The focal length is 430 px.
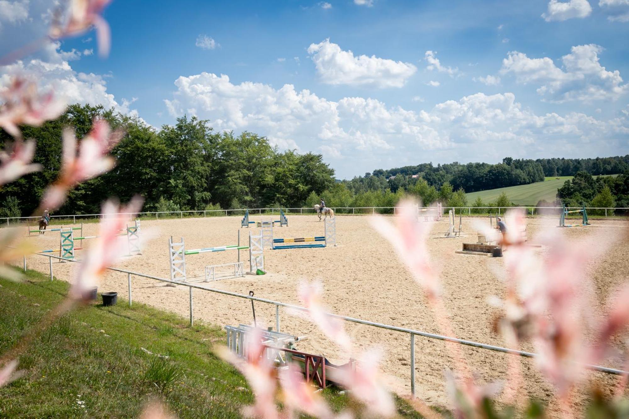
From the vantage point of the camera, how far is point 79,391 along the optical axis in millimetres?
4309

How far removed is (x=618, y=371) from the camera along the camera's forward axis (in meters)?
3.07

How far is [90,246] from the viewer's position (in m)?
0.76

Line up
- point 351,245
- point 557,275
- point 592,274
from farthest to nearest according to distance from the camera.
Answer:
point 351,245
point 592,274
point 557,275

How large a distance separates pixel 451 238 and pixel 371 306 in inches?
562

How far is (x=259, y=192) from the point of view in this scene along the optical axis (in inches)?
2339

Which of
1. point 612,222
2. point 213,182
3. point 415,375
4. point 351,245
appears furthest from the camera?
point 213,182

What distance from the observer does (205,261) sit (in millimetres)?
17328

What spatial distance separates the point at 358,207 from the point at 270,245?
2197cm

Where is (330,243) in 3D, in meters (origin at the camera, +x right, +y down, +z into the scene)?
(0.80, 1.70, 21.97)

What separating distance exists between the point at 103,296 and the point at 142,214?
31.5 m

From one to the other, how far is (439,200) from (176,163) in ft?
93.2

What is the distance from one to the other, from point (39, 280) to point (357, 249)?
40.2 ft

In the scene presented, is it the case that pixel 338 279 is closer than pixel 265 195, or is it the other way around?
pixel 338 279

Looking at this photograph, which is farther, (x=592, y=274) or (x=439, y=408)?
(x=592, y=274)

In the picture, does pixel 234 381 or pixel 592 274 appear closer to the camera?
pixel 234 381

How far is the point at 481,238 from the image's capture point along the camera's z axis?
1878cm

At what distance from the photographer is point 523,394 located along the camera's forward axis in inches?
217

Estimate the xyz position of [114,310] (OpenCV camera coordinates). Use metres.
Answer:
(-4.61, 2.33, 10.02)

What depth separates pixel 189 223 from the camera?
3584cm

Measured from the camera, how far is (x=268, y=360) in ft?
18.3

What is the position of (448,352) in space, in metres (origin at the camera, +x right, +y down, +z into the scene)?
(2.21, 2.36, 7.17)

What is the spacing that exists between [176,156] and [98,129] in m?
49.2
